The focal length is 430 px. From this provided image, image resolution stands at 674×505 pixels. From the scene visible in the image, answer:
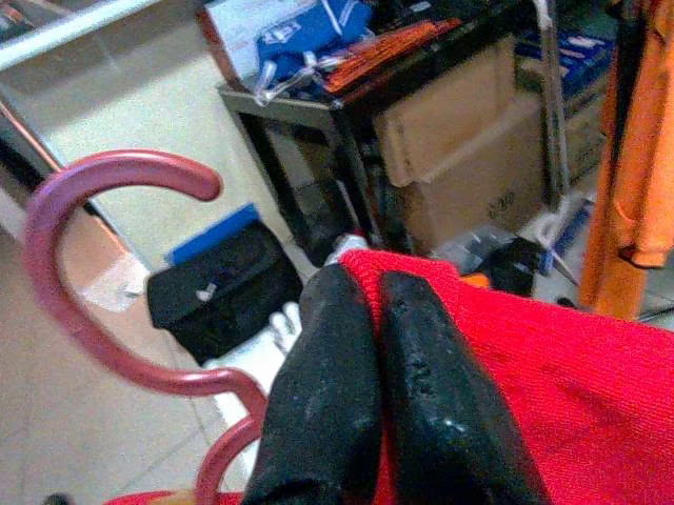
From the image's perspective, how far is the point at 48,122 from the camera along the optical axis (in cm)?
116.6

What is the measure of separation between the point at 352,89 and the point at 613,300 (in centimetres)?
59.2

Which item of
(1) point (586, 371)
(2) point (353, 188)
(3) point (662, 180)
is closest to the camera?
(1) point (586, 371)

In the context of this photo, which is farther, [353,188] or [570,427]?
[353,188]

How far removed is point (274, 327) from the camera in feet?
4.023

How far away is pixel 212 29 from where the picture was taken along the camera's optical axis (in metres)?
1.197

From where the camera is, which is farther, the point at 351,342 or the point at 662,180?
the point at 662,180

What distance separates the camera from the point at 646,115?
462mm

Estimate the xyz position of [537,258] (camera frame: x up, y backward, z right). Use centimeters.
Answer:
(-3.0, -102.5, 49.1)

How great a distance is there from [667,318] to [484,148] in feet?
1.801

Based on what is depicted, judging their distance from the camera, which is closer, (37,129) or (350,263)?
(350,263)

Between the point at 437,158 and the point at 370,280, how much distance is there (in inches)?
38.75

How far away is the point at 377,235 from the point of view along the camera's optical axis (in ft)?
3.288

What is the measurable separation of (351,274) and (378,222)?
0.895 metres

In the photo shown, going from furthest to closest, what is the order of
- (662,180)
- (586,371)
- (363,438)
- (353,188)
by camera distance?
(353,188), (662,180), (586,371), (363,438)

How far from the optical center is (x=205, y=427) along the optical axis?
113.7cm

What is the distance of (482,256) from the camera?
106.0 cm

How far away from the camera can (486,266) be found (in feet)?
3.446

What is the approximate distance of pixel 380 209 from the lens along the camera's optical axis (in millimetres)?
967

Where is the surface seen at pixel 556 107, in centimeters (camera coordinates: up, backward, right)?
(31.3, -95.7, 50.2)

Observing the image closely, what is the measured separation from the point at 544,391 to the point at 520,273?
1003 millimetres

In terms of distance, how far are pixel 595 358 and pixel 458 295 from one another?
3.2 cm

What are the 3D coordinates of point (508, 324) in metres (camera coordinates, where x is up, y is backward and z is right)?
(-0.018, -0.099, 0.041)
